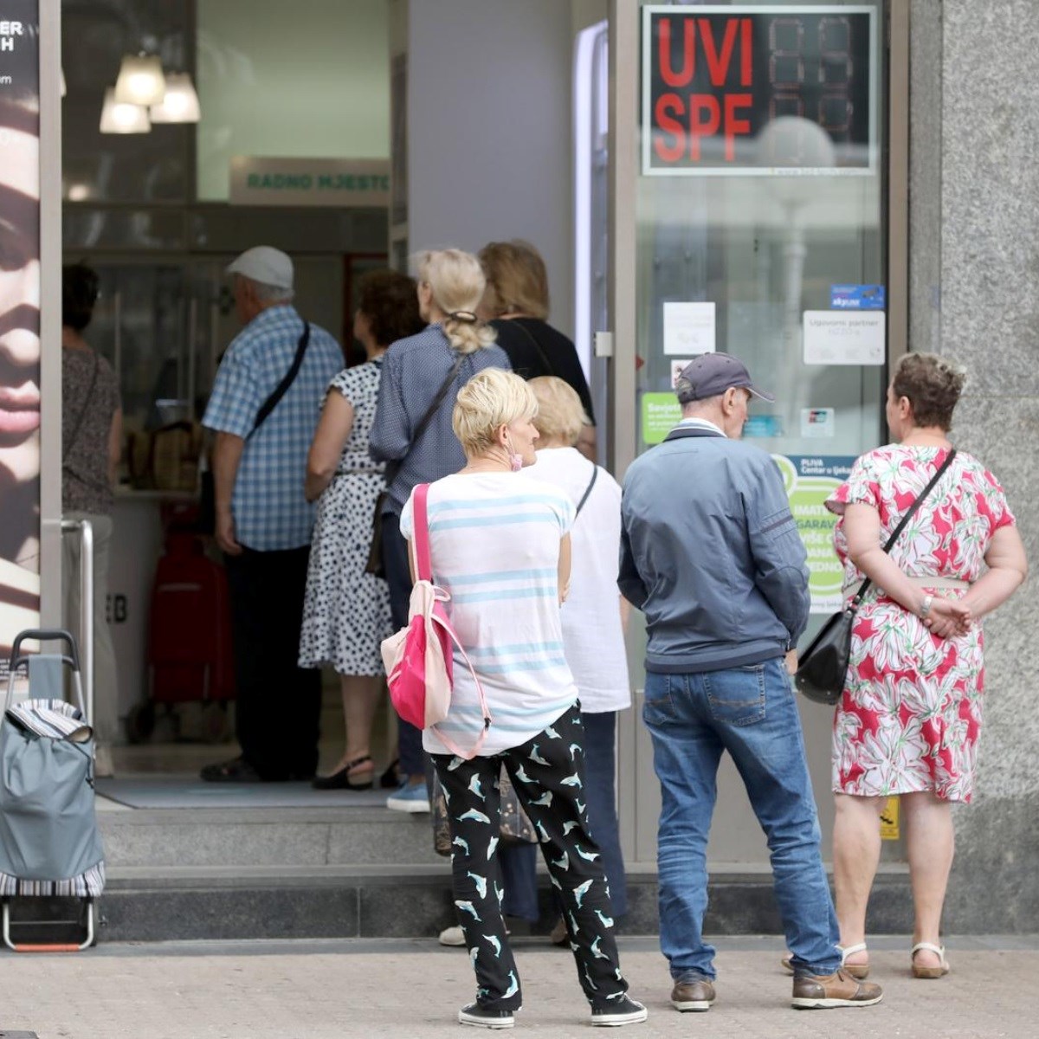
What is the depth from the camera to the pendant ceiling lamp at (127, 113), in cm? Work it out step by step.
Edges: (99, 124), (150, 124)
Real span parallel to the image plane ≈ 31.9 cm
Span in pixels = 150 − 99 = 51 px
Focal length ≈ 4460 px
Depth = focal length × real span / span in pixels = 4460 × 31.9 / 51 = 2789.7 cm
